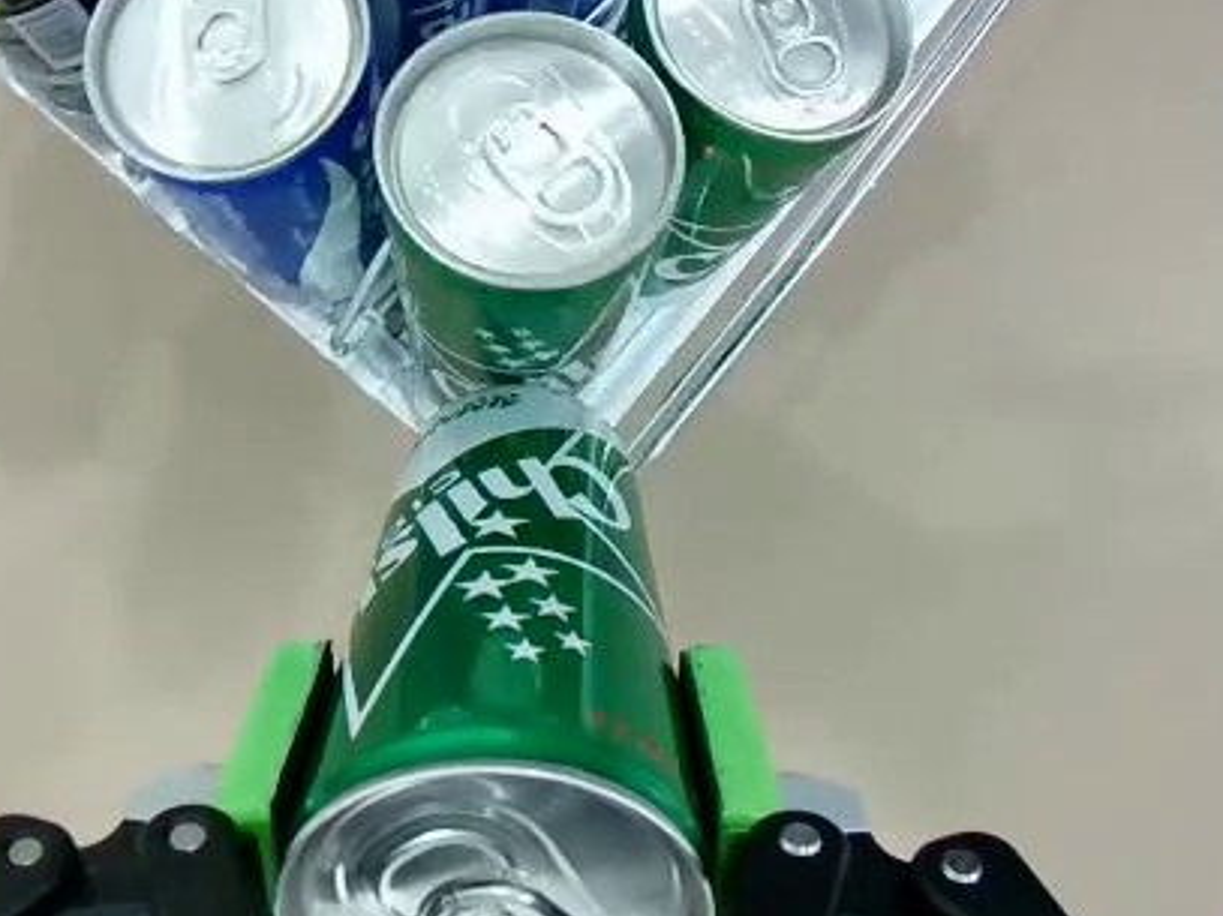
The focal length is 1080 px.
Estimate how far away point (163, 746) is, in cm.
31.0
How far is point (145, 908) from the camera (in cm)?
10.2
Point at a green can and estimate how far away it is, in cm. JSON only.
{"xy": [491, 878], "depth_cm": 10.7}
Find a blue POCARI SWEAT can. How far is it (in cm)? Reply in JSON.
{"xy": [229, 43], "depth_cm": 17.9}
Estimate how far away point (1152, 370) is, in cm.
31.9
